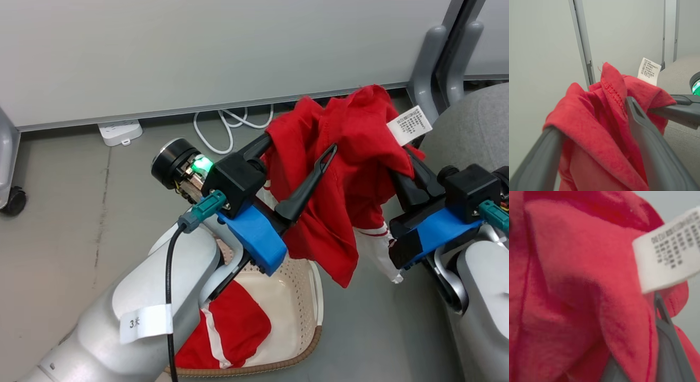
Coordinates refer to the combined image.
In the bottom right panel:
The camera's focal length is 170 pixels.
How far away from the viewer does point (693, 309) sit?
54.8 cm
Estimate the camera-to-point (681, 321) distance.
59.1 cm
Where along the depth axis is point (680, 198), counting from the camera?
45.2 cm
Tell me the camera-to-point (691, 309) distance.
55.2 cm
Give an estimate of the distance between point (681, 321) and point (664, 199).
41.7 cm
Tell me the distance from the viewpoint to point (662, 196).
47.8 cm
